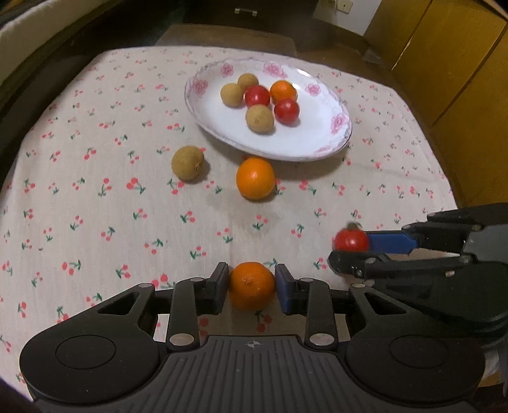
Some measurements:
The longan has a width of 28 mm.
The white flowered plate at (311, 140) lies at a distance from the longan at (187, 163) of about 141 mm.
The nearer to the camera, of the longan and the white flowered plate, is the longan.
